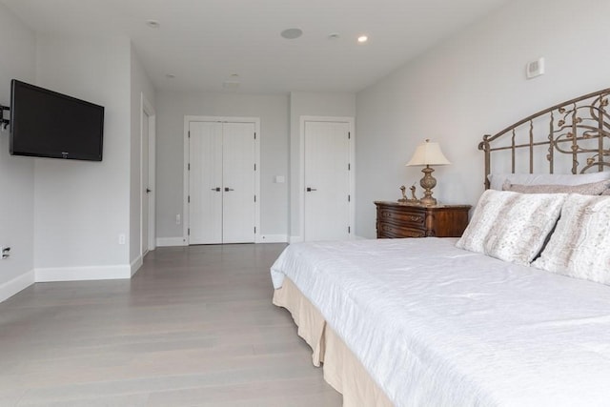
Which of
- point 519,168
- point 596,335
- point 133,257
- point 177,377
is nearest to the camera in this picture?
point 596,335

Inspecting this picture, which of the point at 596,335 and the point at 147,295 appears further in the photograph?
the point at 147,295

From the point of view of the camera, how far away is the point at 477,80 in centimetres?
326

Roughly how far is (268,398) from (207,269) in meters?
2.74

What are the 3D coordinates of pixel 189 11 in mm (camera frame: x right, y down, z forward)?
(-1001, -1655, 3115)

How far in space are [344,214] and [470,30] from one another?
3.40 m

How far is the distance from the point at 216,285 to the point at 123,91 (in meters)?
2.23

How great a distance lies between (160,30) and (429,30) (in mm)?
2602

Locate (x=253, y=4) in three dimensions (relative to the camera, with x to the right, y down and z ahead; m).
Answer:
(-0.43, -1.65, 2.99)

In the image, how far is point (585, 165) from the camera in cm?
233

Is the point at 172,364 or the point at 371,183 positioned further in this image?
the point at 371,183

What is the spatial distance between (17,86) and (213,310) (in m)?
2.25

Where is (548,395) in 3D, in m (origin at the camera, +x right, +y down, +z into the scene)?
(0.46, 0.36, 0.68)

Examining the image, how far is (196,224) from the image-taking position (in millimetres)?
5887

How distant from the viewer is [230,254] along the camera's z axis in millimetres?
5113

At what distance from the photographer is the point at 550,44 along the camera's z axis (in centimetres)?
257

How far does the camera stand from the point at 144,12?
123 inches

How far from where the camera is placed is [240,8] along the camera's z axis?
305 centimetres

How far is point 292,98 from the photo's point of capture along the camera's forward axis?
19.2 ft

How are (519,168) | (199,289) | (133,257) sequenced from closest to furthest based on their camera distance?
(519,168)
(199,289)
(133,257)

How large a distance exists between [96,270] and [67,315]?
3.75 ft

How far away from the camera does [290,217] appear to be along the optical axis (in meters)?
6.03

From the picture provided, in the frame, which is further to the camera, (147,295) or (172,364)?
(147,295)
